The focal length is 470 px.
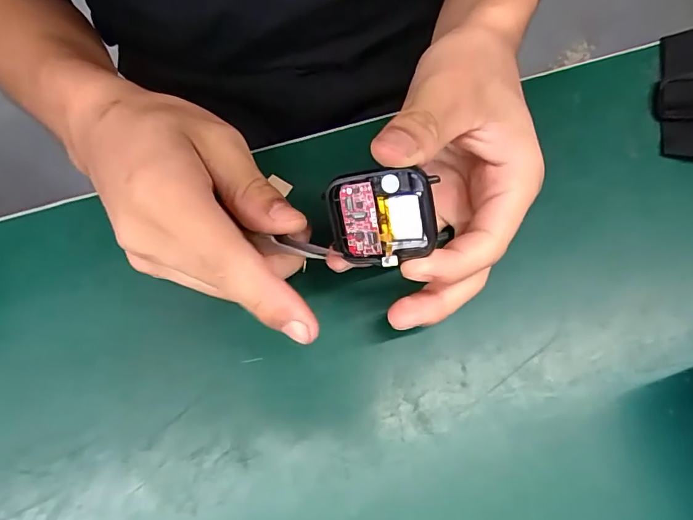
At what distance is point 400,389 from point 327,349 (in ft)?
0.137

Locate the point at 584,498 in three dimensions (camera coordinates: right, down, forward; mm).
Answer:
(111, 111, 217)

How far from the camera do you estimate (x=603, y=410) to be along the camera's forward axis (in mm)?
230

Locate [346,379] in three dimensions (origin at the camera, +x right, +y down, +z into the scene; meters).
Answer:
(0.000, 0.061, 0.237)

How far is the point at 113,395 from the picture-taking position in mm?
234

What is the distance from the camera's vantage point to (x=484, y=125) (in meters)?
0.207

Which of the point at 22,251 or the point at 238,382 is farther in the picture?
the point at 22,251

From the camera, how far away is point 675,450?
22.4 centimetres

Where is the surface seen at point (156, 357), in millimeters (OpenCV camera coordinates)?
(-97, 50, 238)

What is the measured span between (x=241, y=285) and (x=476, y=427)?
5.41 inches

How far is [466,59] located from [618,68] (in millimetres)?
150

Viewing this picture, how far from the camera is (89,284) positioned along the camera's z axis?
25.0 cm

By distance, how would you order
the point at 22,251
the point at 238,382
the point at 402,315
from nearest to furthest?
the point at 402,315
the point at 238,382
the point at 22,251

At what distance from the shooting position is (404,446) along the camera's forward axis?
0.224 meters

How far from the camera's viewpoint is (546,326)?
24.5 centimetres

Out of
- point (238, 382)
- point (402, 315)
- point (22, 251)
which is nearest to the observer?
point (402, 315)

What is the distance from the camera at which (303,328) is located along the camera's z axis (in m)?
0.171

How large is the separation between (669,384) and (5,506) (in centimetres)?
32.6

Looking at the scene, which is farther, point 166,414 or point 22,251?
point 22,251

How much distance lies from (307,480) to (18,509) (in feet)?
0.440

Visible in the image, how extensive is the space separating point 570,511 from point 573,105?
0.229 m

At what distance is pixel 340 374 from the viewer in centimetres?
23.7

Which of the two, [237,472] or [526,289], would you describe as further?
[526,289]
